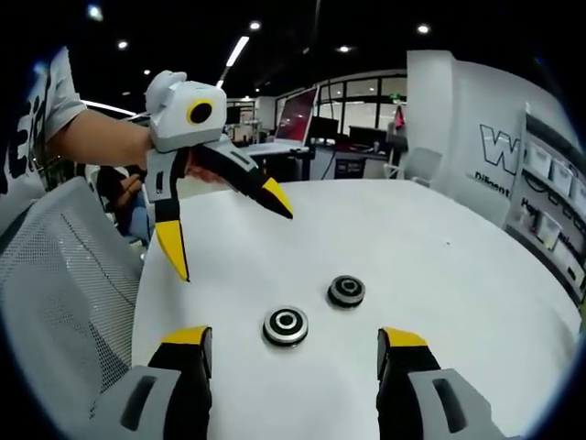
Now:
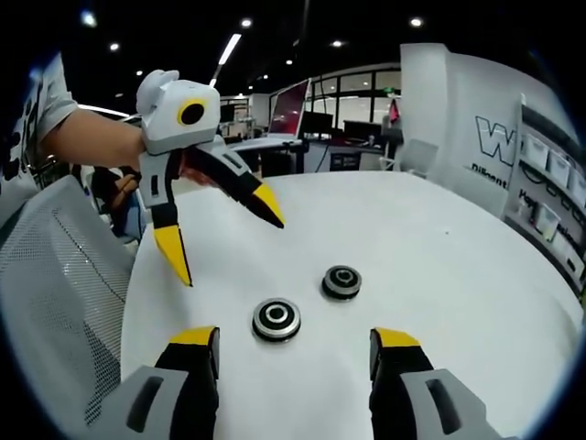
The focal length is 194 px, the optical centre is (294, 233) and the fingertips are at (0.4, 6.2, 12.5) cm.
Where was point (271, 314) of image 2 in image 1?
[281, 321]
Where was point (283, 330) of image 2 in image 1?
[291, 335]
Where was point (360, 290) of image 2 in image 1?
[363, 299]
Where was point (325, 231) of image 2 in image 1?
[330, 239]
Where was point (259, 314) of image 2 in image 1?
[270, 321]
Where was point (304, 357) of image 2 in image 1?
[309, 361]
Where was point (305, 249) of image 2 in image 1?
[311, 257]
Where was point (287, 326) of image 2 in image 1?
[296, 332]
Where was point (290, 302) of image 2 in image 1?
[299, 310]
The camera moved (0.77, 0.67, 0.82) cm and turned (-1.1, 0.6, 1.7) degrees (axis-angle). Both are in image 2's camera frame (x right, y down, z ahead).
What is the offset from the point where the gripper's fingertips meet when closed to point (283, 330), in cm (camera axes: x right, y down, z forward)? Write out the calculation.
Same point in image 1: (291, 335)
Lens distortion: small
Without the rotation = (291, 335) rotated by (1.1, -0.6, -1.7) degrees = (292, 330)
Parallax in x = 292 - 283 = 9 px, too small to triangulate
Estimated depth ≈ 14.8 cm
Right of the camera ≈ -1.0 cm
Down from the camera ≈ 8.1 cm
Offset = (right, down, depth) - fingertips = (-1.0, 8.1, 14.8) - (0.4, 6.2, 12.5) = (-1.4, 1.9, 2.3) cm
If I closed now, would that point be between the fingertips? no
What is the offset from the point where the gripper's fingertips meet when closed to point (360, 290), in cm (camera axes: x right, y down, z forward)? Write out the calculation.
Same point in image 1: (363, 299)
Lens distortion: small
Without the rotation = (363, 299) rotated by (1.1, -0.6, -1.7) degrees = (362, 293)
Parallax in y = 293 - 290 = 3 px, too small to triangulate
Estimated depth ≈ 21.2 cm
Right of the camera ≈ 7.7 cm
Down from the camera ≈ 6.7 cm
Offset = (right, down, depth) - fingertips = (7.7, 6.7, 21.2) - (0.4, 6.2, 12.5) = (7.3, 0.5, 8.7) cm
If I closed now, would that point be between the fingertips? no
